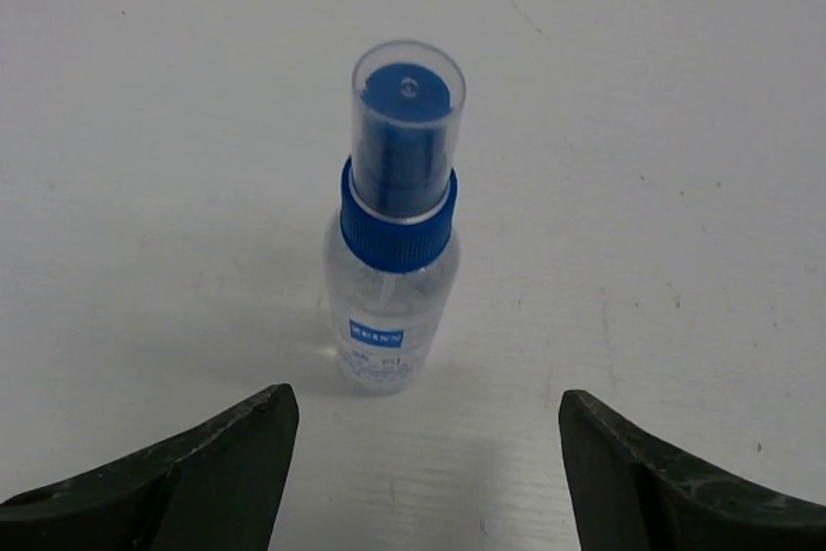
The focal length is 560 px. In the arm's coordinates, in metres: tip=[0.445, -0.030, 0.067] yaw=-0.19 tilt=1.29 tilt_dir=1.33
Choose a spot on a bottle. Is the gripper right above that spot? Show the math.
Bottle: pixel (390, 251)
Spot straight below the gripper: (406, 441)
Gap right in the image ≈ -0.013 m
Gap up in the image ≈ 0.016 m
Image right, in the arm's axes = (cos(yaw), sin(yaw)) = (cos(-0.19), sin(-0.19)) = (0.982, -0.189)
Image up, in the arm's axes = (-sin(yaw), cos(yaw)) = (0.189, 0.982)
Move = gap right · image right + gap up · image up = -0.013 · (0.982, -0.189) + 0.016 · (0.189, 0.982) = (-0.010, 0.018) m
New position = tip + move = (0.445, -0.030) + (-0.010, 0.018) = (0.435, -0.012) m
Length of the move = √((-0.010)² + 0.018²) = 0.021 m
Lined up (within 0.02 m)? 0.021 ≥ 0.02, so no
